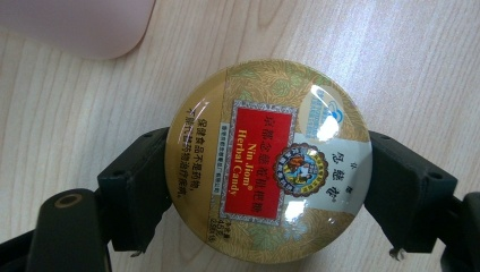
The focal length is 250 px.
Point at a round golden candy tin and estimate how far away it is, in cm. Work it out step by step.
Position in the image: (268, 154)
Endpoints: (166, 161), (370, 161)
Span in pixels = 370 - 166 = 204 px
Actual span: about 6.8 cm
Distance = focal length * actual span / span in pixels = 250 * 6.8 / 204 = 8.3 cm
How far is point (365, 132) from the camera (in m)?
0.080
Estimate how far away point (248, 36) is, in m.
0.114
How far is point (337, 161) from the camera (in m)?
0.080
